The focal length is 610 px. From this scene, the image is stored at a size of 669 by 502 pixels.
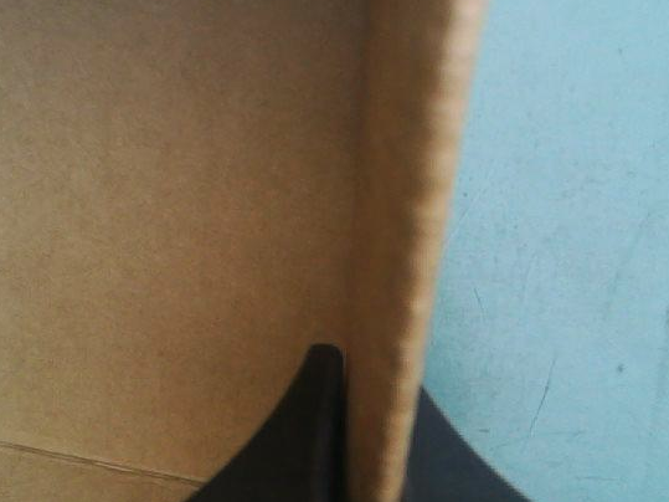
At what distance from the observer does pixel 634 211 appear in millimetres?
318

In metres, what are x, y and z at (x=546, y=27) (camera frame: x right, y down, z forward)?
(0.118, -0.124, 0.337)

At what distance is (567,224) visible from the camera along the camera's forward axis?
1.048 ft

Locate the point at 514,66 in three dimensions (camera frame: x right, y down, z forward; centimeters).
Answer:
(9.9, -10.2, 33.4)

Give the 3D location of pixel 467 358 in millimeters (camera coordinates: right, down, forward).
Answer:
(68, 55, 313)

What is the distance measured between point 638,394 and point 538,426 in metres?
0.05

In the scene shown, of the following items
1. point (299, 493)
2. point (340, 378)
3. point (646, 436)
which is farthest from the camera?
point (646, 436)

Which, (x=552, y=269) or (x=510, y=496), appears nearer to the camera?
(x=510, y=496)

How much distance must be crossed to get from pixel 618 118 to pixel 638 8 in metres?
0.07

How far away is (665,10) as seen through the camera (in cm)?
33.4

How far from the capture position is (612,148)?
324mm

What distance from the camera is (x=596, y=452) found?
0.30 meters

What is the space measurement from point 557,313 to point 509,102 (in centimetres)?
11.6

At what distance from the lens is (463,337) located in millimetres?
314

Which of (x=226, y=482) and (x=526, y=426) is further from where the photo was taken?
(x=526, y=426)

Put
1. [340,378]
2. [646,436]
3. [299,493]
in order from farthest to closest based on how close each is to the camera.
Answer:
[646,436], [340,378], [299,493]

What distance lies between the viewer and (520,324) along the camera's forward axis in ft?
1.03

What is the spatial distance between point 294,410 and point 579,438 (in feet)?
0.84

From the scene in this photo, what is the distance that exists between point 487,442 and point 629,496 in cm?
7.1

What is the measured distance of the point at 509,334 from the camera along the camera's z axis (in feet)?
1.03

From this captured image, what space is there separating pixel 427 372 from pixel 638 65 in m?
0.20

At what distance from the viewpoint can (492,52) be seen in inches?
13.23

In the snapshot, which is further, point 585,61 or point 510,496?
point 585,61
